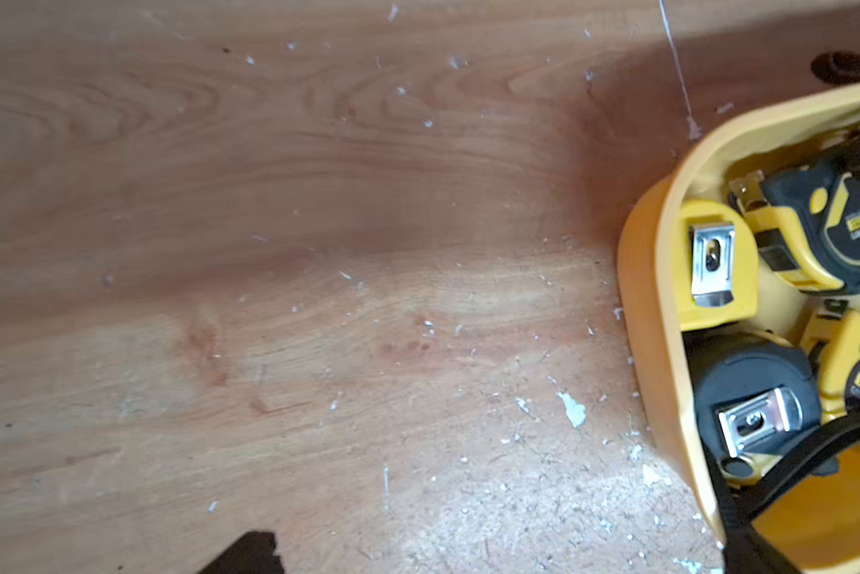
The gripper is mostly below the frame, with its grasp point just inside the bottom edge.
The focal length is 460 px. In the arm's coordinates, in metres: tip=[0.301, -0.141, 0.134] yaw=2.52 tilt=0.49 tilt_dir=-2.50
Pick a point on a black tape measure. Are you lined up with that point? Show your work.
Black tape measure: at (750, 373)
Going straight down, the gripper lands at: (450, 412)
Offset right in the picture ≈ 0.114 m
Offset up in the picture ≈ 0.021 m
Picture right, in the arm's axes = (cos(yaw), sin(yaw)) = (cos(2.52), sin(2.52)) = (-0.813, 0.582)
Picture up, in the arm's axes = (-sin(yaw), cos(yaw)) = (-0.582, -0.813)
Move = offset right × picture right + offset up × picture up = 0.114 × (-0.813, 0.582) + 0.021 × (-0.582, -0.813) = (-0.105, 0.049) m
Target = tip + move = (0.301, -0.141) + (-0.105, 0.049) = (0.196, -0.092) m
Distance to move = √((-0.105)² + 0.049²) = 0.116 m
Lined up (within 0.02 m)? 0.116 ≥ 0.02, so no
